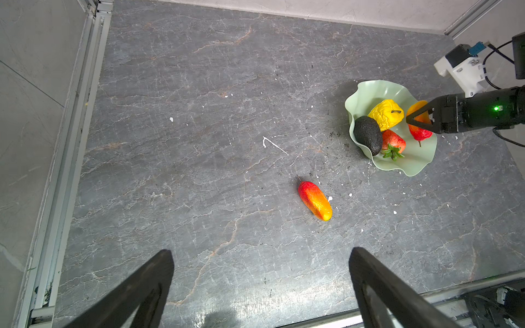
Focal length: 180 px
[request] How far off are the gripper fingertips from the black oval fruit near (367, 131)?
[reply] approx 41.4 cm
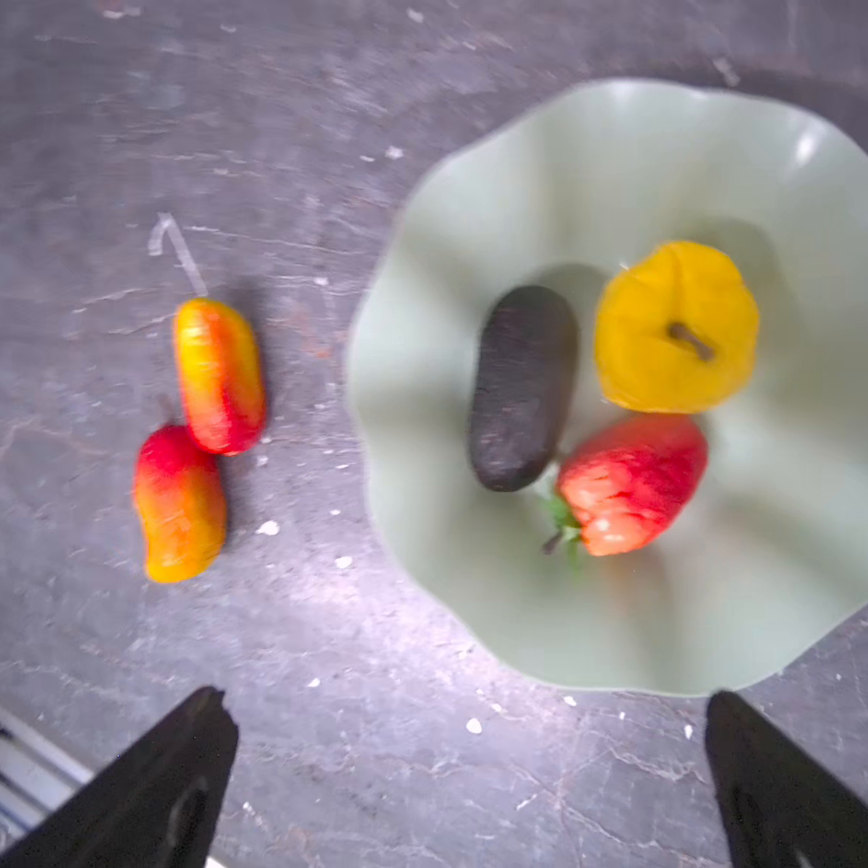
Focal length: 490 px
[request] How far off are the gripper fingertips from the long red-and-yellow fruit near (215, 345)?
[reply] approx 23.9 cm
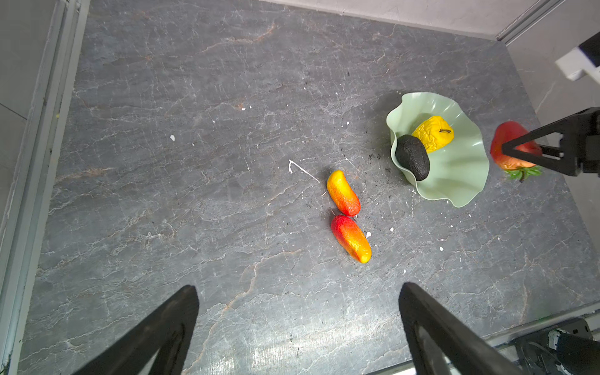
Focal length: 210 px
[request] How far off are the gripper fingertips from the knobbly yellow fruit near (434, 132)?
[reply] approx 43.3 cm
